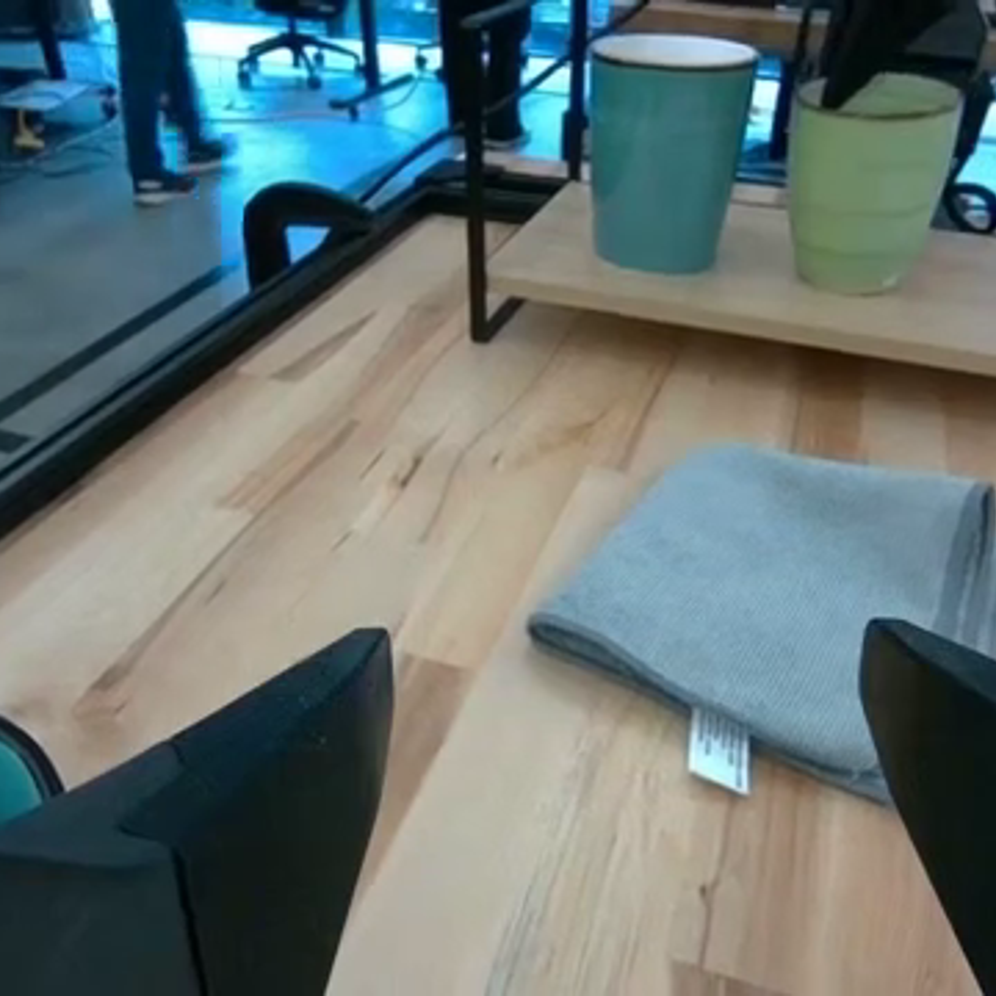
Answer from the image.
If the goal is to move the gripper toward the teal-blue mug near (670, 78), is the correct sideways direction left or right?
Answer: Right.
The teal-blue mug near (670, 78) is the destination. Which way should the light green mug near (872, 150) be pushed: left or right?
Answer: Left.
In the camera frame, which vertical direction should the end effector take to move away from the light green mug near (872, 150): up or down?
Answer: Down.
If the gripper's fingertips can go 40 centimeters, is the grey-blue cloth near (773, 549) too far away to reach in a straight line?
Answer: No.
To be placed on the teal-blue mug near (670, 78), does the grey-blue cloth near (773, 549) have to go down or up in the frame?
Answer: Up.
